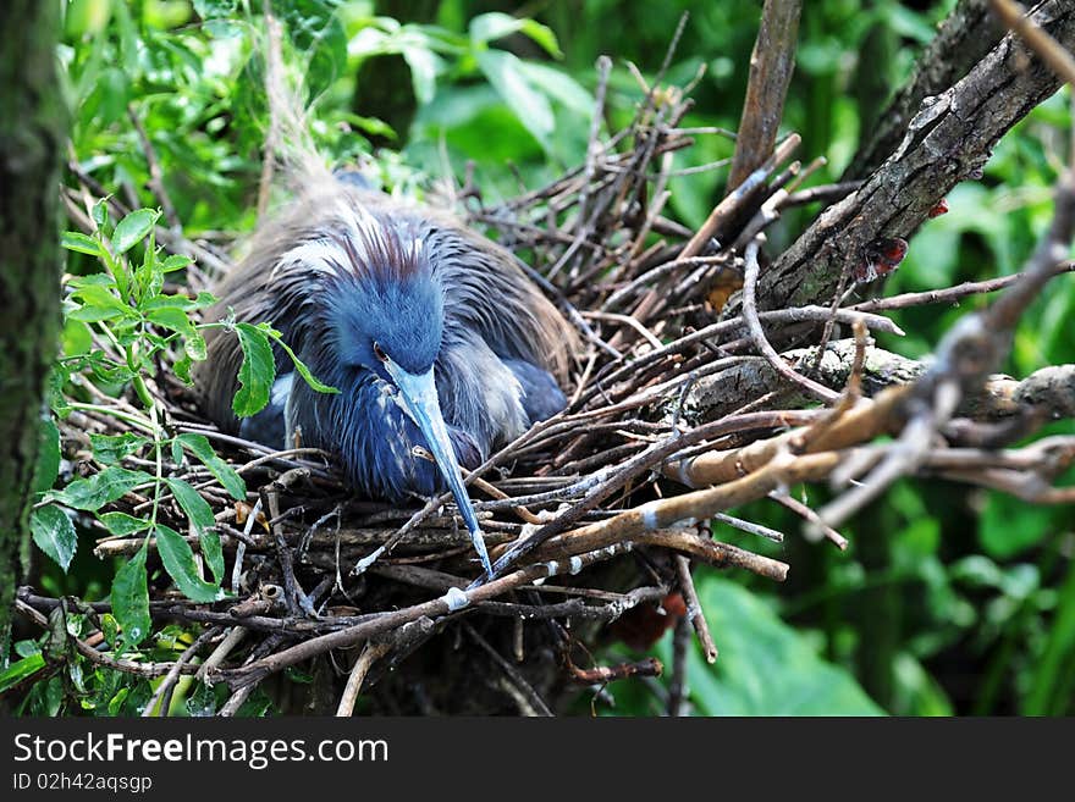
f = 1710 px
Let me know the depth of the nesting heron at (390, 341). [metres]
0.650 m
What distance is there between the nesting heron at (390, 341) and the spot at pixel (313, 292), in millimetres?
57 mm
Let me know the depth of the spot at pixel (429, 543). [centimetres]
62.7 cm
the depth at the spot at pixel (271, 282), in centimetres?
70.8 cm
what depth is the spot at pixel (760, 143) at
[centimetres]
69.2 cm
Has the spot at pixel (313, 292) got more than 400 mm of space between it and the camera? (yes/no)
Yes
